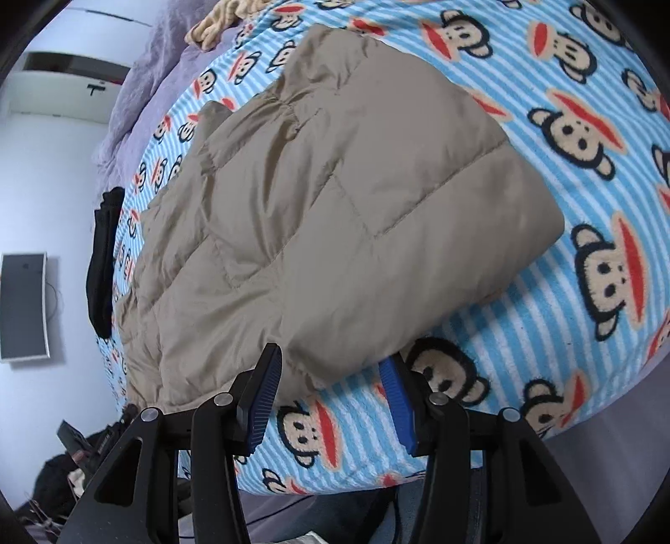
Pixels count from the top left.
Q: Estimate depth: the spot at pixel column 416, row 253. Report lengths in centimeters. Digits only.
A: 9.6
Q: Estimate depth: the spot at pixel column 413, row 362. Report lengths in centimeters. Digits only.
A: 14.0
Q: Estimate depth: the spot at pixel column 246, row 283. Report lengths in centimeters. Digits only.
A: 17.7
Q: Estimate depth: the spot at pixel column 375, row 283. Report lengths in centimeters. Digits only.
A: 10.5
